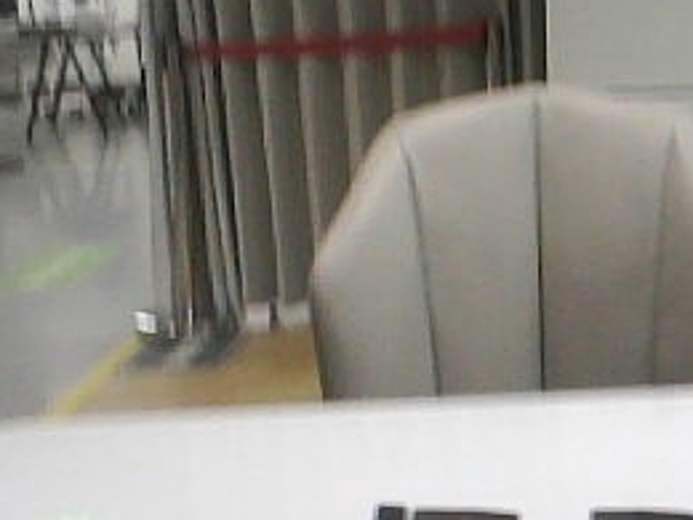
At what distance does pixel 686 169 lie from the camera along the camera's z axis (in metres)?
1.293

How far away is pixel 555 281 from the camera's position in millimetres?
1350

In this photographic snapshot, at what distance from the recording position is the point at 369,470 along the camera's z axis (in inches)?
30.94

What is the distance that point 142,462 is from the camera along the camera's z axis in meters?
0.831

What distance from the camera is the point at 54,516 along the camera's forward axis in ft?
2.476

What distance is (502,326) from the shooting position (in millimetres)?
1343

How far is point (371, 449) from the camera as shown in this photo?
821 mm

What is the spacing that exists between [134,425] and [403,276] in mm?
455

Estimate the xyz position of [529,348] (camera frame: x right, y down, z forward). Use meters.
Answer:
(0.189, 0.092, 1.351)

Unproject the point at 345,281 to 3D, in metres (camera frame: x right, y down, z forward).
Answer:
(-0.001, 0.020, 1.261)

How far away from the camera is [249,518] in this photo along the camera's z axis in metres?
0.729

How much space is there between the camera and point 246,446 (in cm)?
84.3

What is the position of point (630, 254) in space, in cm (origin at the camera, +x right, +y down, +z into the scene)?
(28.9, -0.6, 131.3)
